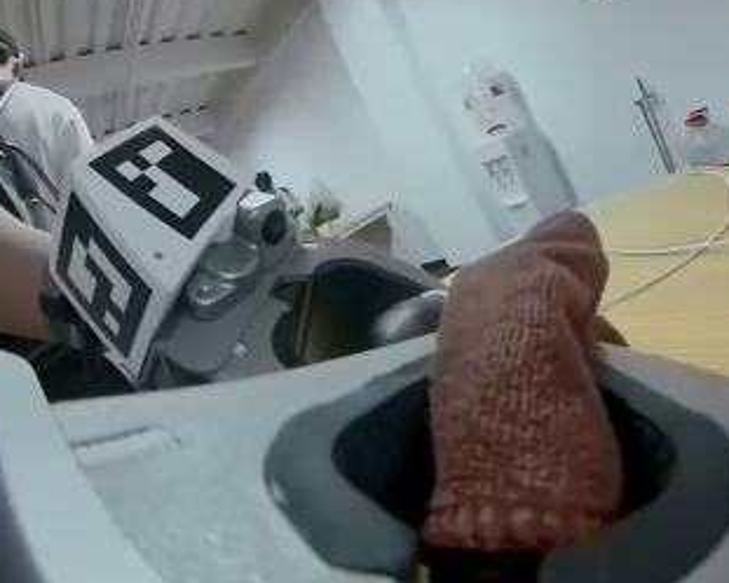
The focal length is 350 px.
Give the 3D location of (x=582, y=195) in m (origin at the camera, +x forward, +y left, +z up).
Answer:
(1.709, -1.210, 0.493)

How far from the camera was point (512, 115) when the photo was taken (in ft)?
5.295

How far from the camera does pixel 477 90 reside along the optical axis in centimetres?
159.7

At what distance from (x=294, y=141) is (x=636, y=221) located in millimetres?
3486

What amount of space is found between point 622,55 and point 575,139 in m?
0.537

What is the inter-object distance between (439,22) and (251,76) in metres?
2.397

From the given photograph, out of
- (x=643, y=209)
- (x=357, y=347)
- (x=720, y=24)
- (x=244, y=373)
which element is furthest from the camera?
(x=720, y=24)

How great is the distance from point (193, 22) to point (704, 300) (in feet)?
12.197

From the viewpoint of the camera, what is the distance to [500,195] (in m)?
1.836

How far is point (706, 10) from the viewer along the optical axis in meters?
0.715

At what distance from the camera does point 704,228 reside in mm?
211

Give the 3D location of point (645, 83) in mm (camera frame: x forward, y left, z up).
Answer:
(1121, -1301, 943)

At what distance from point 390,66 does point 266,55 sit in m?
1.754

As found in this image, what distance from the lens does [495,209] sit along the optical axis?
6.634ft

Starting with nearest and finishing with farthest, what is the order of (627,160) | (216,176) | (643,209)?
(216,176) < (643,209) < (627,160)

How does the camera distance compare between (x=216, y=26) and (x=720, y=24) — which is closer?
(x=720, y=24)

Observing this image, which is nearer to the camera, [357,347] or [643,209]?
[357,347]

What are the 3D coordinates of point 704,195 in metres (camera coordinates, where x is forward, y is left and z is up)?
(0.244, -0.338, 0.074)

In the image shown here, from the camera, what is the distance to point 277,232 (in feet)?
0.615

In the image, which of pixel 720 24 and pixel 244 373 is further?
pixel 720 24

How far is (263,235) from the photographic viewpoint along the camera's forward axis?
0.180 meters

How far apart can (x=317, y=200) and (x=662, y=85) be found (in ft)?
10.215

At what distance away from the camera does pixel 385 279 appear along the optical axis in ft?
0.706
